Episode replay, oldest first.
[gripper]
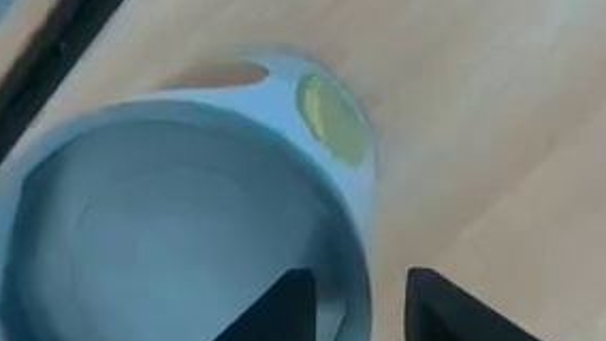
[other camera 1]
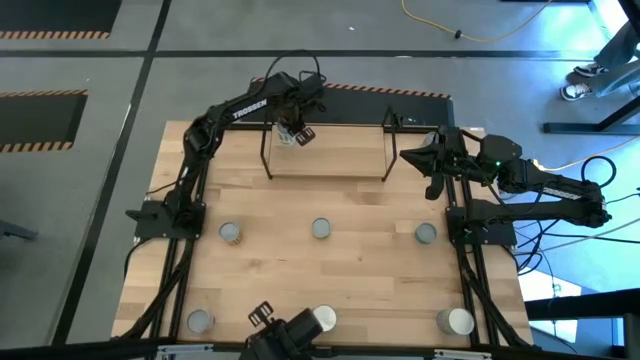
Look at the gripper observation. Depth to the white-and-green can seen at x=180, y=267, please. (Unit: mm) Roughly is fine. 120
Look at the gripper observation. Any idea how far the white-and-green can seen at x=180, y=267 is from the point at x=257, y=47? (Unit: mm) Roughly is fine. 81
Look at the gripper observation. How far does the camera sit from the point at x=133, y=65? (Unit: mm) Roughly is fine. 188
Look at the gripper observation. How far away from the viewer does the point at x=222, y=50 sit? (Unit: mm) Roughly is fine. 184
